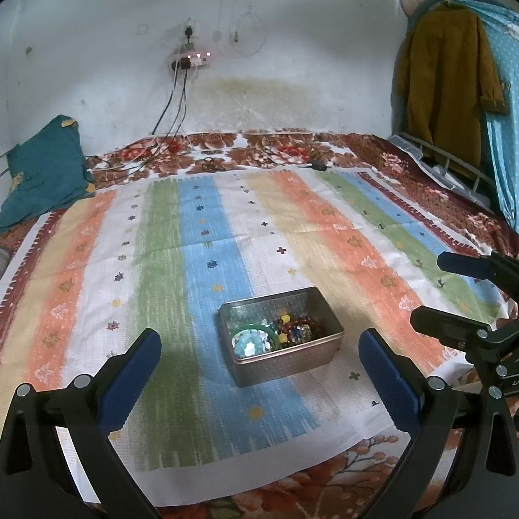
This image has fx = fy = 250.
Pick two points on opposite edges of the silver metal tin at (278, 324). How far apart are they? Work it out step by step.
Actual size ≈ 11.4 cm
Edges: (271, 294), (291, 375)
Size in pixels = √((291 - 271)² + (375 - 294)²) = 83 px
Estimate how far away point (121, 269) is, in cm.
43.6
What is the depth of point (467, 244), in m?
0.58
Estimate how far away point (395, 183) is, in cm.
93.2
